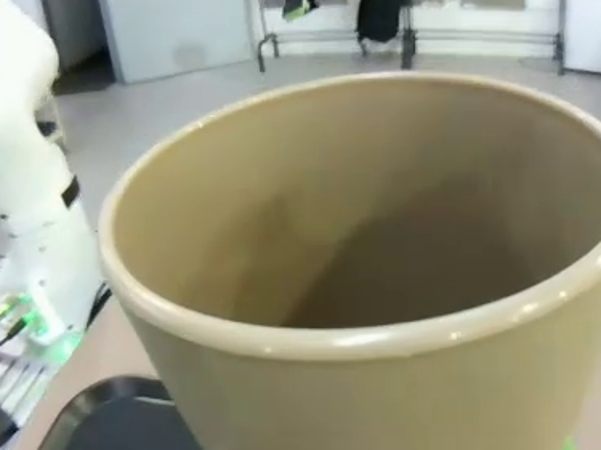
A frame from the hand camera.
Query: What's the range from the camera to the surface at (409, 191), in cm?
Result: 12.1 cm
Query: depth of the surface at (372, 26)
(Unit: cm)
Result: 365.7 cm
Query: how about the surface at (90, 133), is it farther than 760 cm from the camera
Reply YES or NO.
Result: NO
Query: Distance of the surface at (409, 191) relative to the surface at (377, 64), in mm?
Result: 3798 mm
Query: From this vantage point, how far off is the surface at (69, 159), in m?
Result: 3.213 m
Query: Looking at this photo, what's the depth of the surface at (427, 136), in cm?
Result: 11.4 cm
